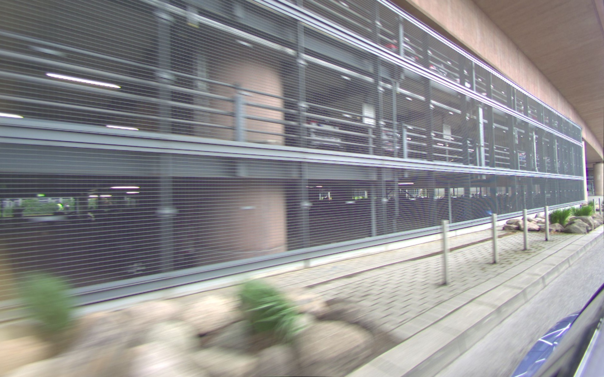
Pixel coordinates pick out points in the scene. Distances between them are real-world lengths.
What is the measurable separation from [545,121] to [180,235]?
19.6 metres

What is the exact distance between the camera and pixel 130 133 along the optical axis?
3944 mm

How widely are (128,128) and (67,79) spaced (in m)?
0.81

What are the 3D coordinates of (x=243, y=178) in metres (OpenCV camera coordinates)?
(-1.03, -0.11, 5.91)

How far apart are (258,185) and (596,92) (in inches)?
1512

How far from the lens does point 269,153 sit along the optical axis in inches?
208

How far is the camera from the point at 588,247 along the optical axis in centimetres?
741

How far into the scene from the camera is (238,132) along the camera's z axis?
6.09 metres

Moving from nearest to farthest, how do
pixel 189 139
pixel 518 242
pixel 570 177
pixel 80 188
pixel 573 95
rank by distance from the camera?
pixel 80 188, pixel 189 139, pixel 518 242, pixel 570 177, pixel 573 95

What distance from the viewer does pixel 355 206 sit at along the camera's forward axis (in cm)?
672

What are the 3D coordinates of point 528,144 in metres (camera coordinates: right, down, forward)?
(11.14, -1.89, 15.07)

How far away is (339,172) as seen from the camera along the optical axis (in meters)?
6.87

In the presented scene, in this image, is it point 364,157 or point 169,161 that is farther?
point 364,157

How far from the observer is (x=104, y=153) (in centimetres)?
409

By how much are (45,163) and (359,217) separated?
209 inches

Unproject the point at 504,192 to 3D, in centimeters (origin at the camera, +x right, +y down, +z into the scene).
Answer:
(833, 31, 1260)

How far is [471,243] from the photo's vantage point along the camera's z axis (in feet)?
26.6

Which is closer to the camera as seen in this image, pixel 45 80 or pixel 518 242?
pixel 45 80

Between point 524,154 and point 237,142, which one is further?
point 524,154

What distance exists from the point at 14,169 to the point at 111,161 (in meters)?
0.91

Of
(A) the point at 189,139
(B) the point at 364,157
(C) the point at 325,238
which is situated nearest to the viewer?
(A) the point at 189,139

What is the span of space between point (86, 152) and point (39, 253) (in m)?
9.02

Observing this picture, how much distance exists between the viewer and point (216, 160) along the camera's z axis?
195 inches
